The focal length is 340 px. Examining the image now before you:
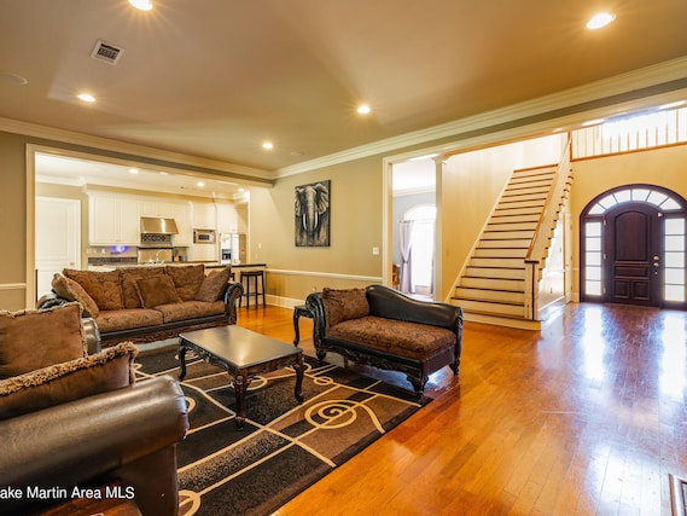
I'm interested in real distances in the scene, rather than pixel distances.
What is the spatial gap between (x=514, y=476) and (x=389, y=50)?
306 cm

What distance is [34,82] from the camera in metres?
3.21

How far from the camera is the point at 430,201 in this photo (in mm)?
9561

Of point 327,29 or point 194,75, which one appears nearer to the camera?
point 327,29

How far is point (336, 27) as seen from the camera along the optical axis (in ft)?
8.27

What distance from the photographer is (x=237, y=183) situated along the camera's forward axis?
669cm

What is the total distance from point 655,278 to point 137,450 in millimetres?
9319

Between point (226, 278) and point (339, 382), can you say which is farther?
point (226, 278)

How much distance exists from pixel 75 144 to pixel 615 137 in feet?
34.1

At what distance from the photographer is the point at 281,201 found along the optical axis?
7.03 metres

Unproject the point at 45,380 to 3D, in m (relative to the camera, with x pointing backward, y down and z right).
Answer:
(-0.99, 0.36, -0.89)

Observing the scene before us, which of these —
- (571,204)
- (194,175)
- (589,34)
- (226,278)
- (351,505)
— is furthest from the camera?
(571,204)

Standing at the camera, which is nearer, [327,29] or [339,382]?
[327,29]

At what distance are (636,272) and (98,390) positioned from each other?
9.40m

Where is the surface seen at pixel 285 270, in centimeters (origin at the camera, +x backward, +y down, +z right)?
(-696, 25, -119)

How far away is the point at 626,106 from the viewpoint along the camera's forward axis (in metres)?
3.45

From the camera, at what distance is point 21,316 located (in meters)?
1.97

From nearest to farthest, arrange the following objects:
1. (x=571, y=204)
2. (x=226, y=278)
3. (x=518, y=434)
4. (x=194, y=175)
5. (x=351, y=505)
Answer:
(x=351, y=505)
(x=518, y=434)
(x=226, y=278)
(x=194, y=175)
(x=571, y=204)

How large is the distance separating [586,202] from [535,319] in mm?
4470

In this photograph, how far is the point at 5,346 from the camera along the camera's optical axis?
183 centimetres

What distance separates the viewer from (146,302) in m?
4.14

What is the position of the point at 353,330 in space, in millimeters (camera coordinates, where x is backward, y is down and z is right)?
(-3176, 667, 84)

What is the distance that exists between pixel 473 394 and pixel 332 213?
3943mm
